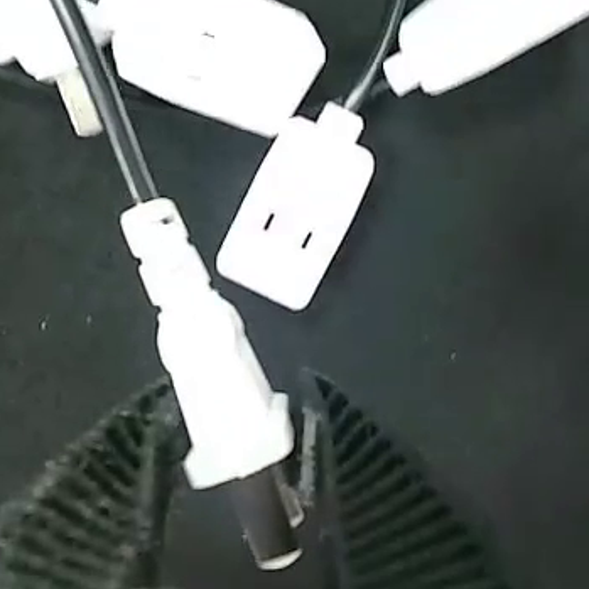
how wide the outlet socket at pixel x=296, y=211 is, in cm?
3.0 cm
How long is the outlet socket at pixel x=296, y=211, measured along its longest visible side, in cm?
5.7 cm
